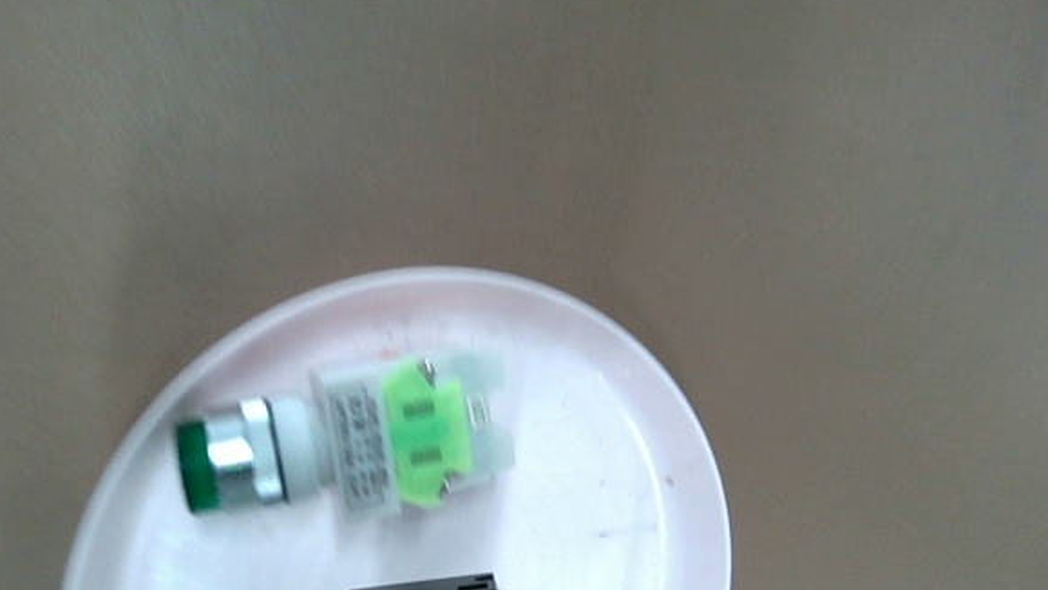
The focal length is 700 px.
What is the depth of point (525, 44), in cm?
20.3
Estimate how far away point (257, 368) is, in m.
0.178
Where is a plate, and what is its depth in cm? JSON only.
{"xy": [607, 527], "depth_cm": 22.2}
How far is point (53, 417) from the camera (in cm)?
17.1
